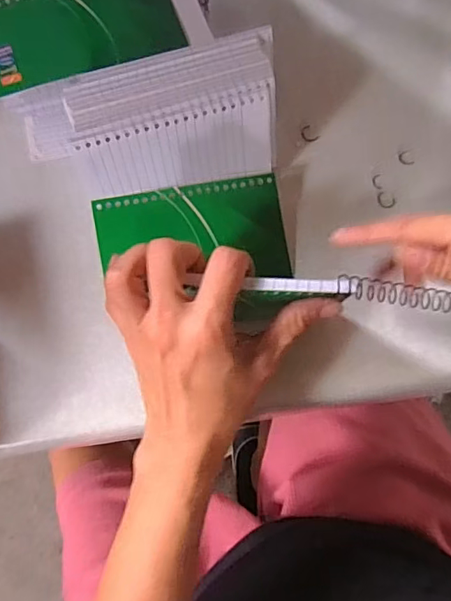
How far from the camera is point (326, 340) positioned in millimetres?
349

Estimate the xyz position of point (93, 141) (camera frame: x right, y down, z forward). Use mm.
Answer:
(-82, -99, 297)

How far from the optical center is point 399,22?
40.2 cm

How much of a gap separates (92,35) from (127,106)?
0.202ft

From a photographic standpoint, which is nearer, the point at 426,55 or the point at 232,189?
the point at 232,189

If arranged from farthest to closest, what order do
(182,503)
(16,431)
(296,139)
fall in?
(296,139) > (16,431) > (182,503)

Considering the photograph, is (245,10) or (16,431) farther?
(245,10)

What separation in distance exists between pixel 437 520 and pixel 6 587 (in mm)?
926

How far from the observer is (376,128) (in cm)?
38.2

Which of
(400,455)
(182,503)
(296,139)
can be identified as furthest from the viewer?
(400,455)

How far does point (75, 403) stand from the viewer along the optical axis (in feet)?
1.09

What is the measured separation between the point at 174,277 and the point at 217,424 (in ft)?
0.27

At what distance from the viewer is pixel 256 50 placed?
0.31m

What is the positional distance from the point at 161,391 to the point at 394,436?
0.962 ft

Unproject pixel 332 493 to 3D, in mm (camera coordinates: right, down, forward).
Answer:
(92, 165, 459)

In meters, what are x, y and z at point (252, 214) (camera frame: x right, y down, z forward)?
(0.019, -0.063, 0.352)

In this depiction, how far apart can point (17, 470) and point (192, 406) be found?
0.94 metres

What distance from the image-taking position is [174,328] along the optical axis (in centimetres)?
26.2

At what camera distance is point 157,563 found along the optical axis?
0.28 m

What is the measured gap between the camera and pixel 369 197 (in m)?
0.37

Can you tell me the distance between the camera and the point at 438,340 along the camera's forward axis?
352 millimetres

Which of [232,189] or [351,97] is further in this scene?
[351,97]

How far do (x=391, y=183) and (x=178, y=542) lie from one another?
280 millimetres
